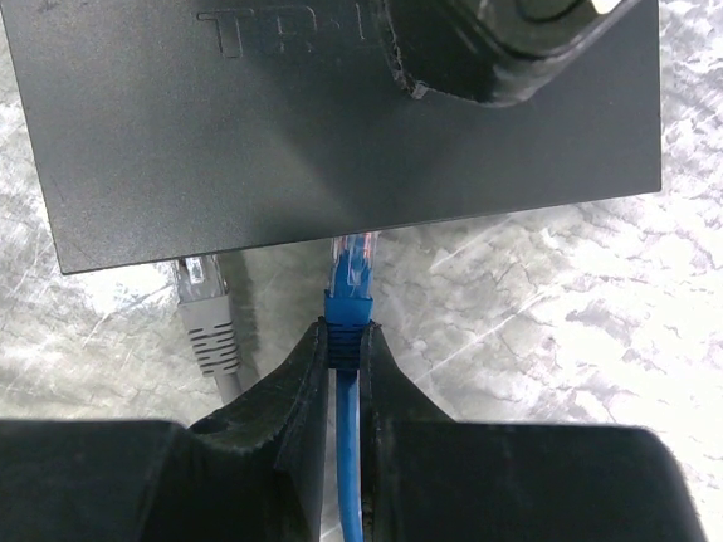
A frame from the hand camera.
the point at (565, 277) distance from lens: 165 millimetres
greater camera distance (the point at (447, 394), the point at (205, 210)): the point at (447, 394)
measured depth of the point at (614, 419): 176 millimetres
